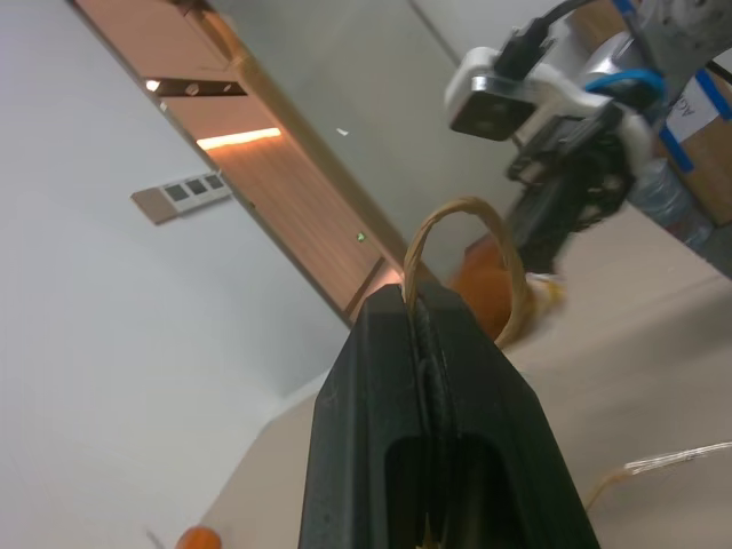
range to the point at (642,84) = 25.7 centimetres
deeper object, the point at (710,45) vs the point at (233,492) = the point at (233,492)
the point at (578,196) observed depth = 24.8 centimetres
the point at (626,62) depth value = 28.1 centimetres
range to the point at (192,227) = 109.4 centimetres
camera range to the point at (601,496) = 26.6 centimetres
